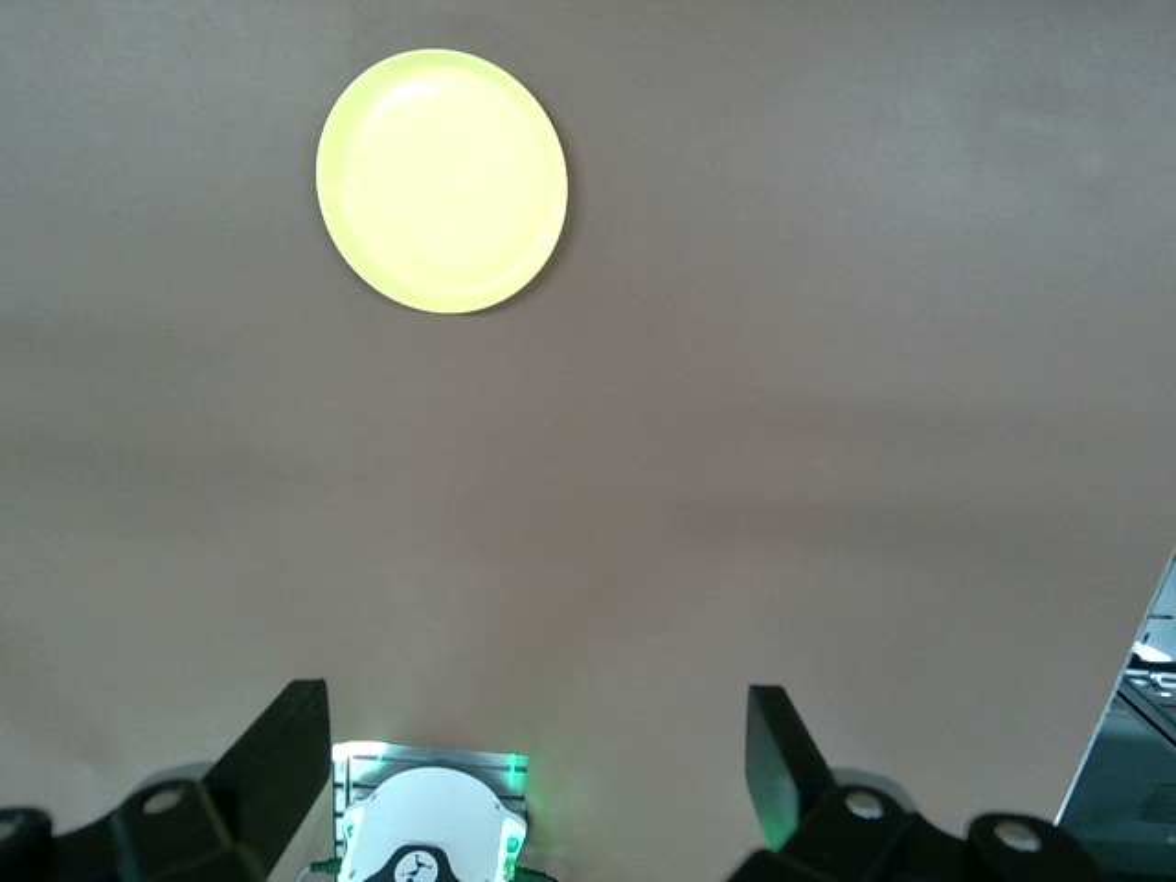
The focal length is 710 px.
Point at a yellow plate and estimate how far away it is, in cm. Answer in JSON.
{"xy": [438, 169], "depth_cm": 53.4}
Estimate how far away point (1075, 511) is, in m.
0.642
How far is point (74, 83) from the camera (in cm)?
51.4
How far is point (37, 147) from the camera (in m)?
0.527
